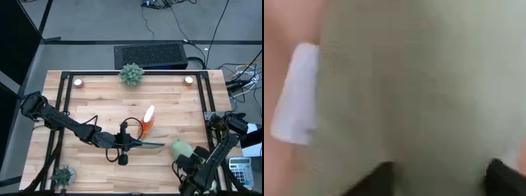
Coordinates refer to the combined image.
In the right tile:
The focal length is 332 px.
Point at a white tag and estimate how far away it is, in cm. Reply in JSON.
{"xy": [294, 95], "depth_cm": 15.6}
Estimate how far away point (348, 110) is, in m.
0.14
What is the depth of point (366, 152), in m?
0.14
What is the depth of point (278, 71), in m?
0.15
